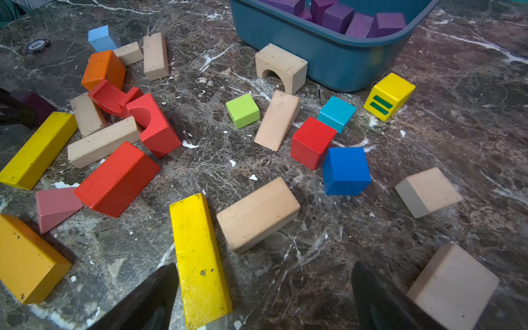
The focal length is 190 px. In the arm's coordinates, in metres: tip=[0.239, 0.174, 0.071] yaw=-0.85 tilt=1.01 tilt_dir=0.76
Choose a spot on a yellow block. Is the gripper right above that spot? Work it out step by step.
Yellow block: pixel (202, 278)
Spot straight below the gripper: (266, 280)
Gap right in the picture ≈ -0.046 m
Gap up in the picture ≈ 0.001 m
Picture right, in the arm's axes = (cos(yaw), sin(yaw)) = (cos(-0.85), sin(-0.85)) = (0.660, -0.751)
Picture up, in the arm's axes = (-sin(yaw), cos(yaw)) = (0.751, 0.660)
Move = gap right * picture right + gap up * picture up = -0.046 * (0.660, -0.751) + 0.001 * (0.751, 0.660) = (-0.030, 0.035) m
New position = tip + move = (0.239, 0.174) + (-0.030, 0.035) = (0.209, 0.209) m
Distance to move = sqrt((-0.030)^2 + 0.035^2) = 0.046 m
Lined up (within 0.02 m)? 0.046 >= 0.02, so no
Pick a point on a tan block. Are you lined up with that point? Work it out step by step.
Tan block: pixel (451, 290)
Spot straight below the gripper: (266, 280)
Gap right in the picture ≈ 0.124 m
Gap up in the picture ≈ -0.005 m
Picture right, in the arm's axes = (cos(yaw), sin(yaw)) = (cos(-0.85), sin(-0.85)) = (0.660, -0.751)
Picture up, in the arm's axes = (-sin(yaw), cos(yaw)) = (0.751, 0.660)
Move = gap right * picture right + gap up * picture up = 0.124 * (0.660, -0.751) + (-0.005) * (0.751, 0.660) = (0.078, -0.096) m
New position = tip + move = (0.239, 0.174) + (0.078, -0.096) = (0.317, 0.078) m
Distance to move = sqrt(0.078^2 + (-0.096)^2) = 0.124 m
Lined up (within 0.02 m)? 0.124 >= 0.02, so no
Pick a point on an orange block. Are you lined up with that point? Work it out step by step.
Orange block: pixel (105, 66)
Spot straight below the gripper: (266, 280)
Gap right in the picture ≈ -0.209 m
Gap up in the picture ≈ 0.223 m
Picture right, in the arm's axes = (cos(yaw), sin(yaw)) = (cos(-0.85), sin(-0.85)) = (0.660, -0.751)
Picture up, in the arm's axes = (-sin(yaw), cos(yaw)) = (0.751, 0.660)
Move = gap right * picture right + gap up * picture up = -0.209 * (0.660, -0.751) + 0.223 * (0.751, 0.660) = (0.030, 0.304) m
New position = tip + move = (0.239, 0.174) + (0.030, 0.304) = (0.269, 0.478) m
Distance to move = sqrt(0.030^2 + 0.304^2) = 0.305 m
Lined up (within 0.02 m)? 0.305 >= 0.02, so no
